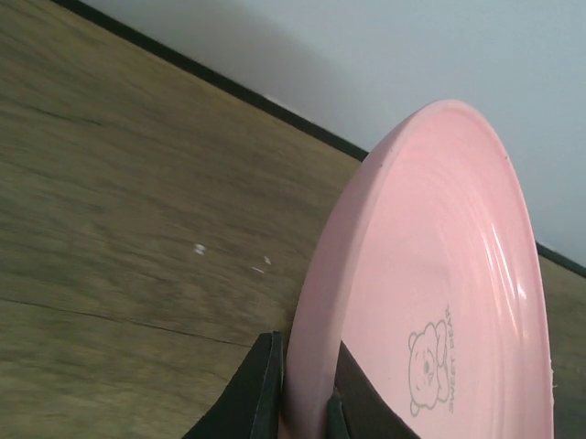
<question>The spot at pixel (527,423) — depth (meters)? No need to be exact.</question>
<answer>Approximately 0.18 m</answer>
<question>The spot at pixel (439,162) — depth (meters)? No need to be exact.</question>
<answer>Approximately 0.15 m</answer>
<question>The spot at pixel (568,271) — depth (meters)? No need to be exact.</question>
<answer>Approximately 0.62 m</answer>
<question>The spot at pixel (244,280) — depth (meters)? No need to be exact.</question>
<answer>Approximately 0.30 m</answer>
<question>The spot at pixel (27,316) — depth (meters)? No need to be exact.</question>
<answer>Approximately 0.22 m</answer>
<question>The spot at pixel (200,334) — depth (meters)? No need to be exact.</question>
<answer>Approximately 0.27 m</answer>
